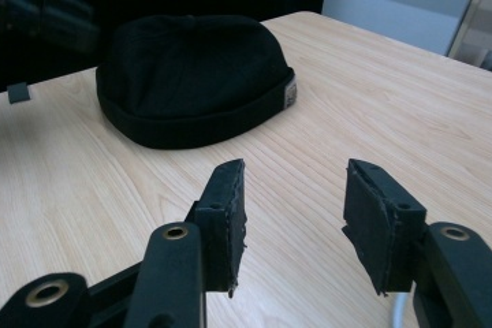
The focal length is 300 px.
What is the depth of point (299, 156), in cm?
28.3
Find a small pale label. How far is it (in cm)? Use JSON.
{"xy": [291, 92], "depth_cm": 33.2}
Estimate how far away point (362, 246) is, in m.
0.088
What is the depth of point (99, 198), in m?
0.242
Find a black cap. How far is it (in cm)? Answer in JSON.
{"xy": [193, 75], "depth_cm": 28.1}
